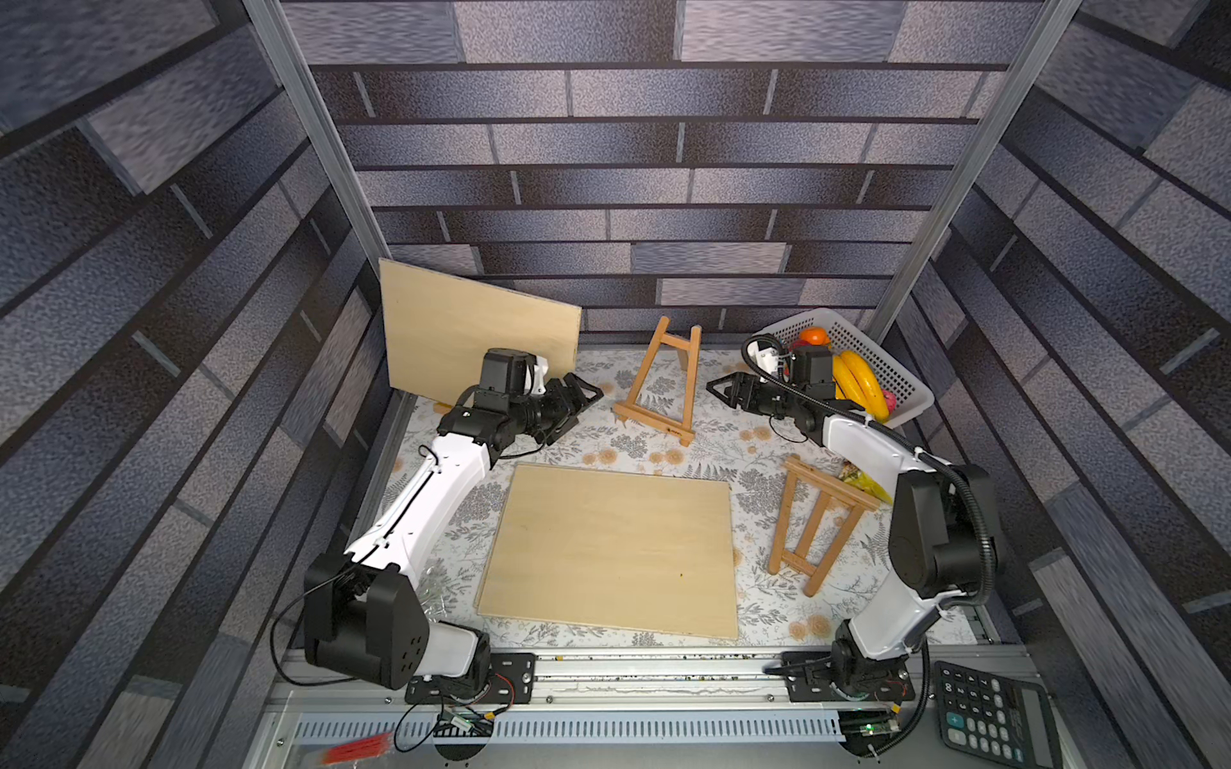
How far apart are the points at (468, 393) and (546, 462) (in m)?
0.412
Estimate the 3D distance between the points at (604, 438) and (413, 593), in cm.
64.7
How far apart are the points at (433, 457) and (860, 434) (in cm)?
54.0
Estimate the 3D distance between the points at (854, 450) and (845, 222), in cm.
61.4
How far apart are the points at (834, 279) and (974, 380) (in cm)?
37.6
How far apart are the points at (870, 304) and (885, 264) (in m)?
0.117
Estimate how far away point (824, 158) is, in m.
0.907
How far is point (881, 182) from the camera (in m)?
0.939
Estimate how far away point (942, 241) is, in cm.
98.5
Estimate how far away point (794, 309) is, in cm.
119.5
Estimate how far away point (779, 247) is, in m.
1.049
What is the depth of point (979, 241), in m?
0.882
